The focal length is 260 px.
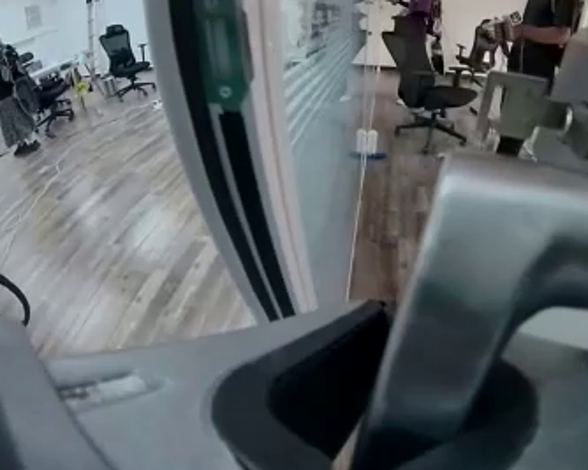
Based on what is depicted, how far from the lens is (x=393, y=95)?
9.704 feet

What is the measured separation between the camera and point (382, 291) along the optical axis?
45.56 inches

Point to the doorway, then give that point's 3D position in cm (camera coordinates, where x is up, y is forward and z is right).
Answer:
(379, 217), at (9.0, 147.2, 47.7)

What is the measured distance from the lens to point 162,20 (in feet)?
0.459

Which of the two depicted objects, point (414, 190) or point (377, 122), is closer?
point (414, 190)

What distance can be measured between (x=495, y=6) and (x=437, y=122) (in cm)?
319.8

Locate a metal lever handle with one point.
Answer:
(558, 245)

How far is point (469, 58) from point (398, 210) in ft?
11.318

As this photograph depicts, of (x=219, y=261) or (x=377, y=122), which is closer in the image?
(x=219, y=261)

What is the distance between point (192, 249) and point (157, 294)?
29.0 centimetres

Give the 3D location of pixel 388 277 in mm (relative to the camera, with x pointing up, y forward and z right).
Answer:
(-208, 1203, 421)

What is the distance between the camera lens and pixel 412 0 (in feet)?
6.050

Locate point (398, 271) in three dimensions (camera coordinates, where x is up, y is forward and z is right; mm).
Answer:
(-190, 1210, 477)

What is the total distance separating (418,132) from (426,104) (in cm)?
44.7

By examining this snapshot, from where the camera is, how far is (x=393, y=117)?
96.50 inches

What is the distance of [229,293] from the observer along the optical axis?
1.256 m

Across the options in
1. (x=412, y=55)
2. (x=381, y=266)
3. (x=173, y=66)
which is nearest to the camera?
(x=173, y=66)

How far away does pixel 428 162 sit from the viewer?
1.795m

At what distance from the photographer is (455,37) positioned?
120.23 inches
